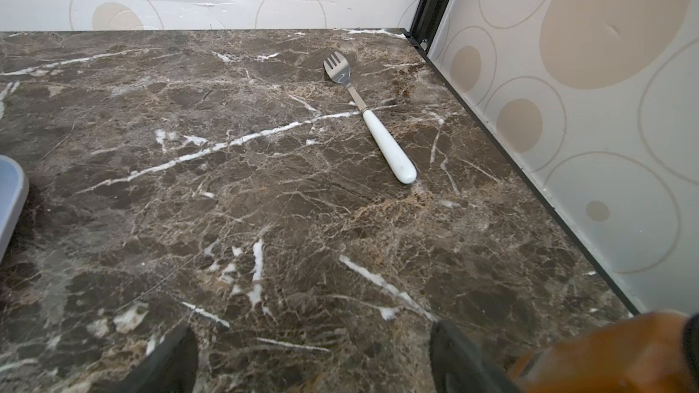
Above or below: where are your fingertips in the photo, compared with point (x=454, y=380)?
above
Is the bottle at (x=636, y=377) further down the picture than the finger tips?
yes
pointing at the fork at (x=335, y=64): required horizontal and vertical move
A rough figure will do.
right 27 millimetres, up 46 millimetres
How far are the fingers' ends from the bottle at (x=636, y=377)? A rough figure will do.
roughly 101 millimetres
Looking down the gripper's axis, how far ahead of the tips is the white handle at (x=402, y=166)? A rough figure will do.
roughly 147 millimetres
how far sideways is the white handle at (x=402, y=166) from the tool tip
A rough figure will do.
right 73 millimetres
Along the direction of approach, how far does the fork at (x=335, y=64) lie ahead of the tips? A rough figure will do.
roughly 265 millimetres
